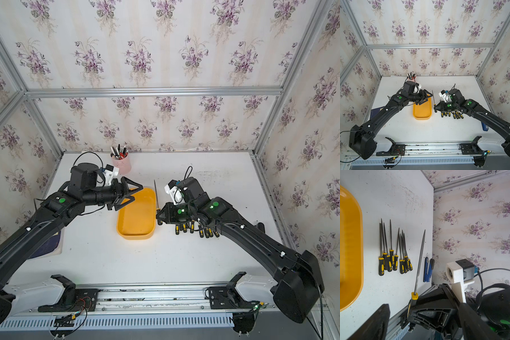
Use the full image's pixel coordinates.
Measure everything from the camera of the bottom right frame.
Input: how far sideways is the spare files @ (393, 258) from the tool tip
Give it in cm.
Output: Left 12.9 cm
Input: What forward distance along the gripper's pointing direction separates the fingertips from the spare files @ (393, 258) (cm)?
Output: 28.0 cm
